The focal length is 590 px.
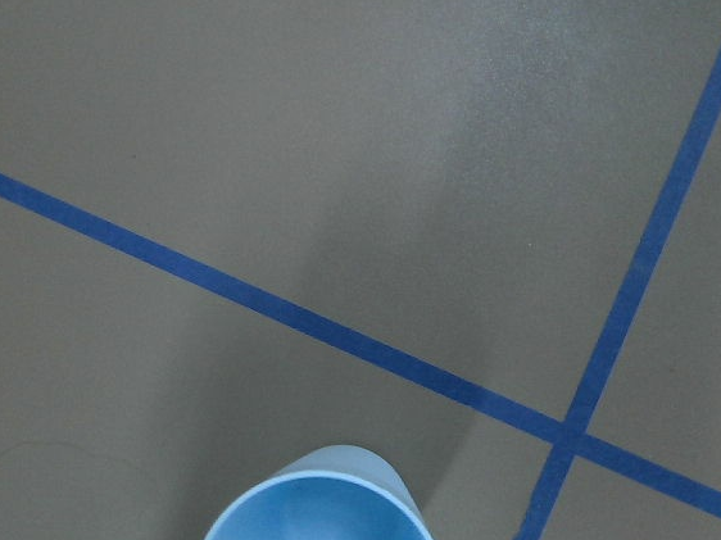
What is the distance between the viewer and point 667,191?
25.1cm

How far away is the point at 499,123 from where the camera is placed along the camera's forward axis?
0.258 m

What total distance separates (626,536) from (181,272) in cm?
22.1

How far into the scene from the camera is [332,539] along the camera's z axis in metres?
0.252

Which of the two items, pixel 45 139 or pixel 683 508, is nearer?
pixel 683 508

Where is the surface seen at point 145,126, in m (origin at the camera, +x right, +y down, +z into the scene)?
(-0.098, -0.066, 0.269)

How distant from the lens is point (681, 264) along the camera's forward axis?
250 mm

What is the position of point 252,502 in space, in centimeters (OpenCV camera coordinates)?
(-3.5, 7.6, 19.5)

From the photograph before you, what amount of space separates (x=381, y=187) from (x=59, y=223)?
14.8 cm

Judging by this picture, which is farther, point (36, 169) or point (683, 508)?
point (36, 169)

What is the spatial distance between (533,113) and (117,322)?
20.6cm

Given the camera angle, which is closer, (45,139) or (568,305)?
(568,305)

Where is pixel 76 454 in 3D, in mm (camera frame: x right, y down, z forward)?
(-127, 82, 265)

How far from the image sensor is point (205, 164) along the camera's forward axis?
0.873 feet

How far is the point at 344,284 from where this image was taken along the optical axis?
25.9 centimetres

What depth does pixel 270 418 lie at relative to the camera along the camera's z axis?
0.259 meters

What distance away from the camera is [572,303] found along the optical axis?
252 mm

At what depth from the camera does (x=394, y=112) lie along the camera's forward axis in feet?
0.857

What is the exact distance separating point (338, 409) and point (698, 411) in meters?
0.151

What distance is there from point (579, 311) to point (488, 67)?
0.371 feet

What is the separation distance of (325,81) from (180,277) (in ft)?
0.358
